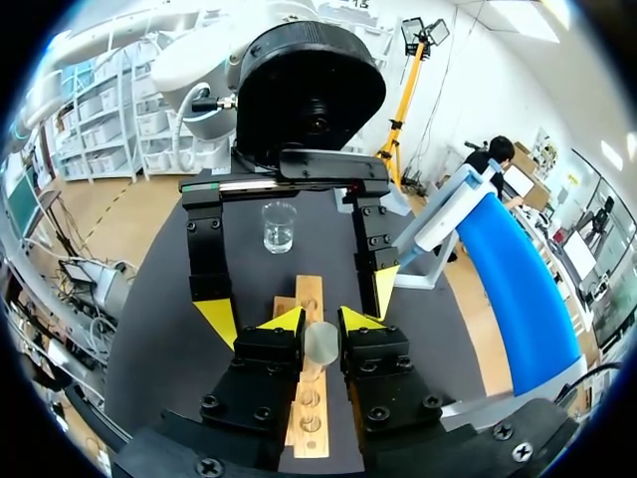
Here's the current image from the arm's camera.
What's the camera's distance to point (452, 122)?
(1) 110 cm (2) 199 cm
2
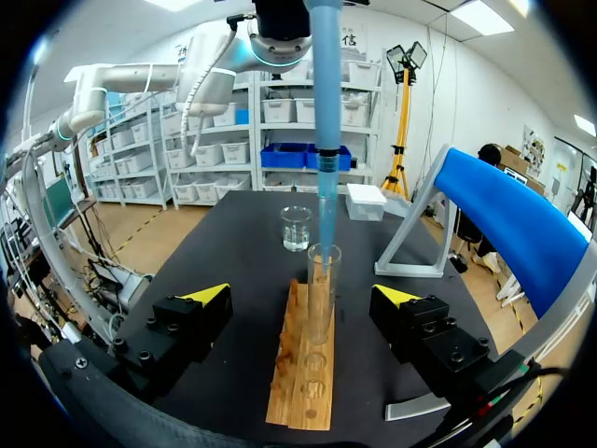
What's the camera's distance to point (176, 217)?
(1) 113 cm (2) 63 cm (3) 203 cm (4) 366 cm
3
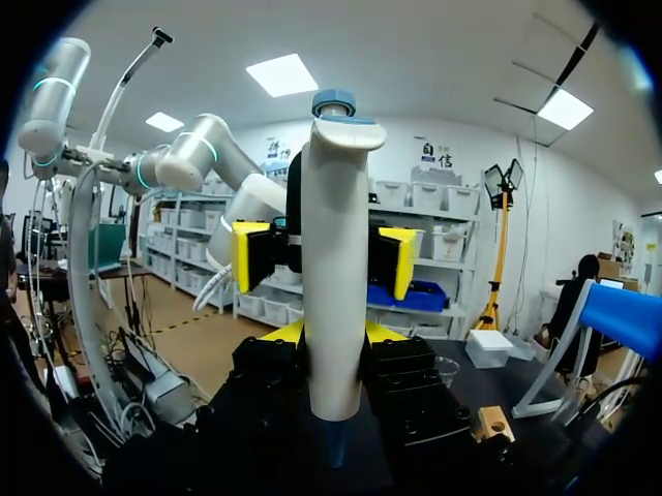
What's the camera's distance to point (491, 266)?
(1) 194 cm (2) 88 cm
1
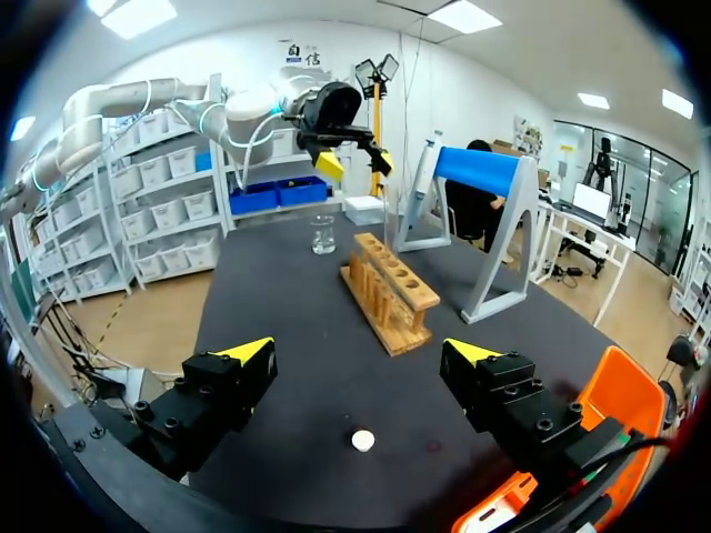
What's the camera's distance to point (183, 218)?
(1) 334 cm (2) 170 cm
2
